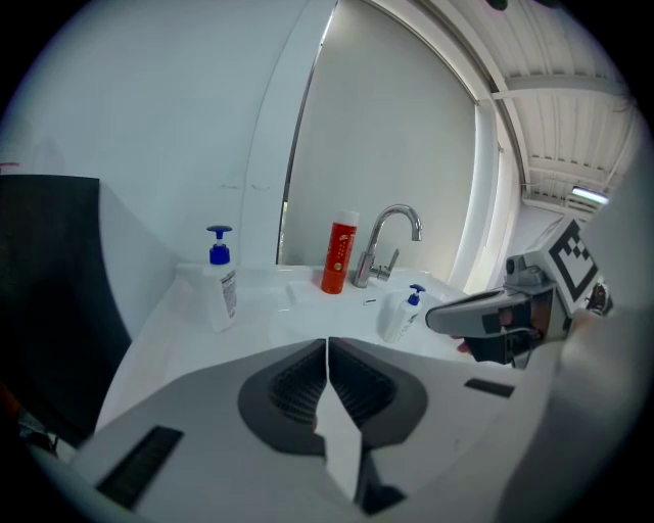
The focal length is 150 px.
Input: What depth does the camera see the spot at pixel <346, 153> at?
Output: 516 millimeters
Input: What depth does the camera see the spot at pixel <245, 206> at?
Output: 326 millimeters
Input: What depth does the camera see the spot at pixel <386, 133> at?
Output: 546 millimeters
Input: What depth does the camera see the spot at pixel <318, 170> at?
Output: 499 millimeters
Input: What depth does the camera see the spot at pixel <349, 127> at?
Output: 481 millimeters
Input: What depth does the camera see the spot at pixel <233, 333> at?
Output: 222 millimeters
